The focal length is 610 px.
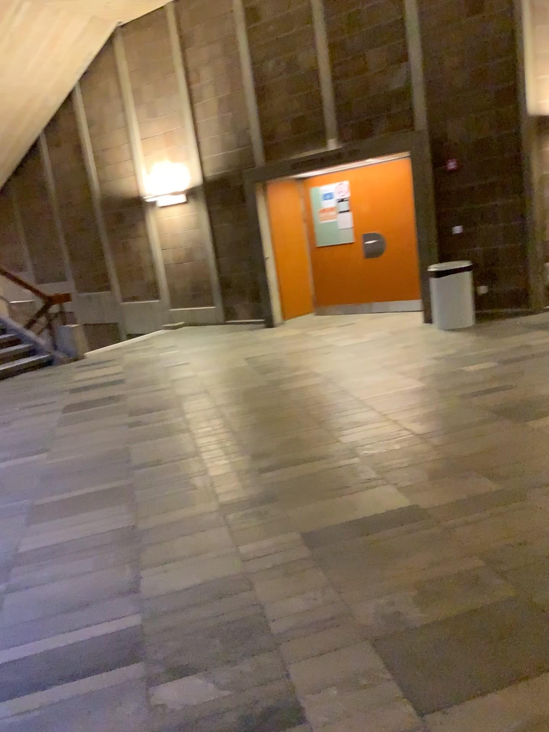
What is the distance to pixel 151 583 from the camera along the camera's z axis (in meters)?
2.62

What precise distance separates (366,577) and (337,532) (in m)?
0.41

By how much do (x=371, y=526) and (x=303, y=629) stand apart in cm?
76

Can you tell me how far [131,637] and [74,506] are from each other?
144cm

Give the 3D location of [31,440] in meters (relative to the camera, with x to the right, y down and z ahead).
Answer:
(-1.96, 0.67, 4.94)

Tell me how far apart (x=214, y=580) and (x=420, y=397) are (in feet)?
8.17

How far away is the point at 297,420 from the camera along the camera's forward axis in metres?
4.44

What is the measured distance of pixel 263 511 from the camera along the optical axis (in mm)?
3133

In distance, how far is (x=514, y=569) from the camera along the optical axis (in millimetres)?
2336

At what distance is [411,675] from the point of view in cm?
188

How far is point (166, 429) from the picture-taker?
468 cm

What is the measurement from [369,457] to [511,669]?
5.94 feet

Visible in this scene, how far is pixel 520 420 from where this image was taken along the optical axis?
3.81 meters

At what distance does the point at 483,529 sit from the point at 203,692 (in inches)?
54.2

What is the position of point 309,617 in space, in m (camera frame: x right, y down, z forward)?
(0.13, 0.96, 2.24)

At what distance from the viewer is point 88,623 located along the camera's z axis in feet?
7.86

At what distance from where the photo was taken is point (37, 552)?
306cm

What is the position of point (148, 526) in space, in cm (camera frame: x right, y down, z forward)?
(-65, 87, 315)
